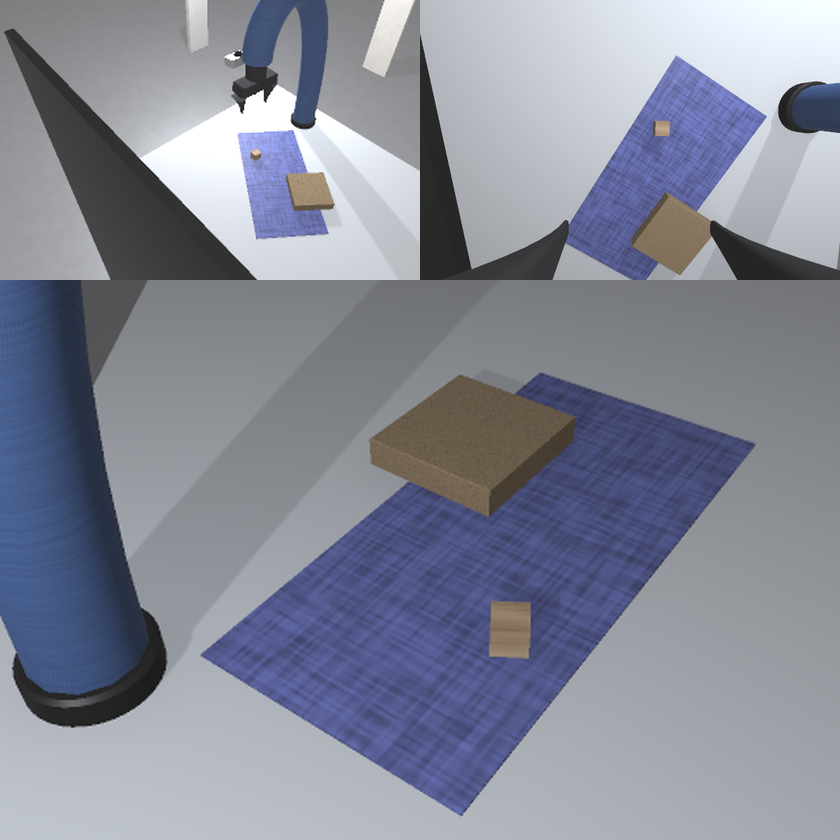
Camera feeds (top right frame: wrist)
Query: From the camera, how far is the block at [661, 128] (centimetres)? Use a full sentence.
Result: In this image, the depth of the block at [661, 128] is roughly 34.6 centimetres.
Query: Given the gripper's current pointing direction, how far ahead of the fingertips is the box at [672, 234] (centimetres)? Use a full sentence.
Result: Along where the gripper points, the separation between its tips and the box at [672, 234] is 24.5 centimetres.
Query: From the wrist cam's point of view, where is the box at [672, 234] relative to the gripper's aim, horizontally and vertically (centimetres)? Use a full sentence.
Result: Lining up the fingers on the box at [672, 234] means moving them 8.7 centimetres right and 16.3 centimetres down.
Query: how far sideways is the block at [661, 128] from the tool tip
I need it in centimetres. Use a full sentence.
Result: The left/right displacement of the block at [661, 128] relative to the tool tip is 5.9 centimetres right.
